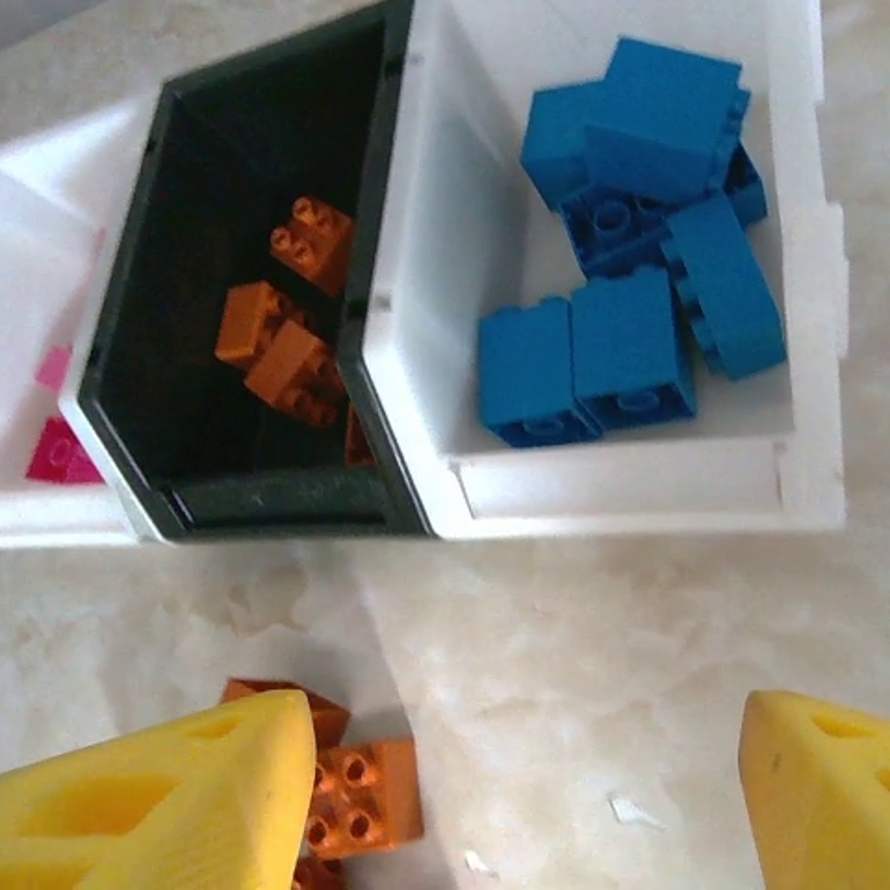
From the viewpoint of someone facing the lens, which side is the blue brick at column 631, row 369 on when compared to the orange brick at column 330, row 718, left or right?
left
If a cursor moved straight across the picture from right to left, would it pass the orange-brown brick at column 364, row 811 before the blue brick at column 631, row 369?
no
To slide the black bin at column 290, row 119 away from the centre of the photo, which side of it should you push on, left or right?
right
Pulling a blind down over this picture from the top, which disappears first: the orange-brown brick at column 364, row 811 or the blue brick at column 631, row 369?
the blue brick
When laying out callouts, which side of the orange-brown brick at column 364, row 811, right or left, is farther from the gripper?
left
